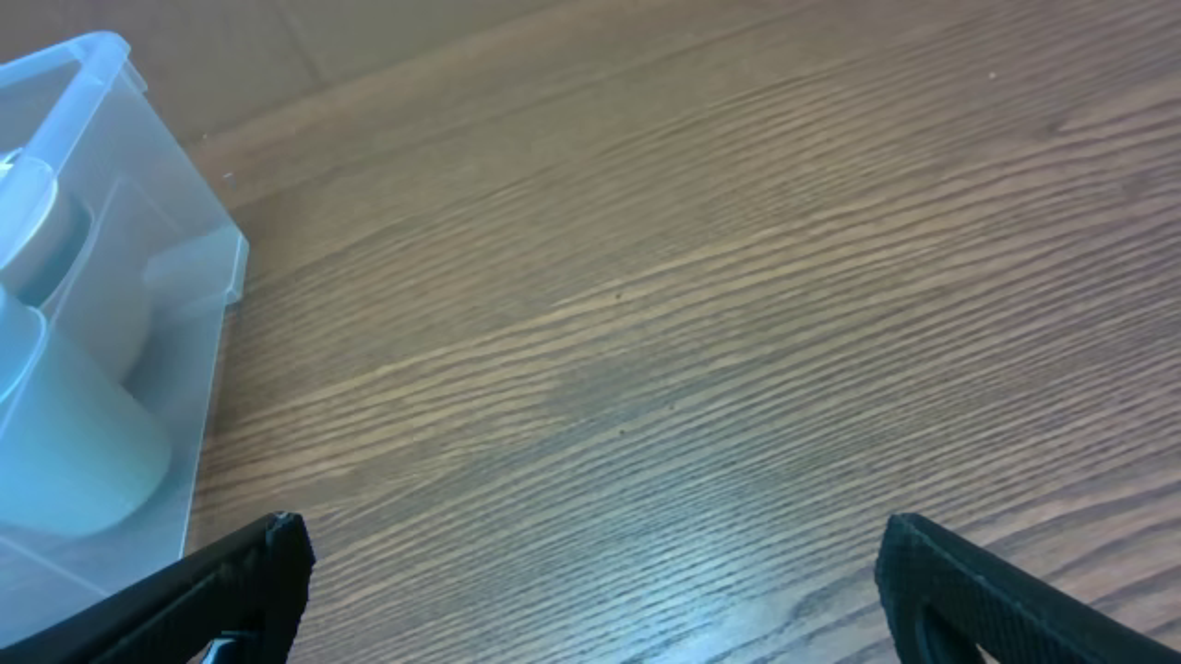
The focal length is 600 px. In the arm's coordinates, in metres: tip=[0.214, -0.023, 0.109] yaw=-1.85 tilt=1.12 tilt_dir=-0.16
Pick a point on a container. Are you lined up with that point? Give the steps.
Container: pixel (124, 248)
Going straight down, the gripper lands: below the image
Error right in the image ≈ -0.235 m
Error up in the image ≈ 0.171 m
Image right, in the arm's axes = (cos(yaw), sin(yaw)) = (cos(-1.85), sin(-1.85)) = (-0.276, -0.961)
Image up, in the arm's axes = (-sin(yaw), cos(yaw)) = (0.961, -0.276)
Move = error right * image right + error up * image up = -0.235 * (-0.276, -0.961) + 0.171 * (0.961, -0.276) = (0.229, 0.179) m
New position = tip + move = (0.214, -0.023) + (0.229, 0.179) = (0.443, 0.156) m
Distance to move = sqrt(0.229^2 + 0.179^2) = 0.291 m
Lined up (within 0.02 m)? 0.291 >= 0.02, so no
